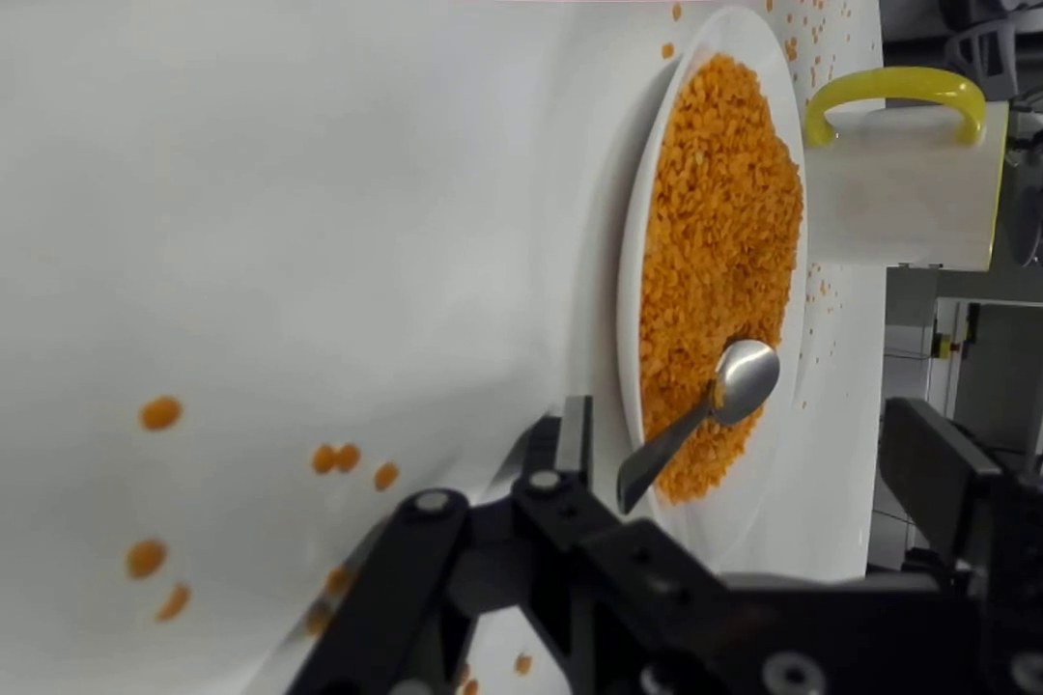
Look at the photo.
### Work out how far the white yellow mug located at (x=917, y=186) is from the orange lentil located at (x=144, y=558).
12.5 inches.

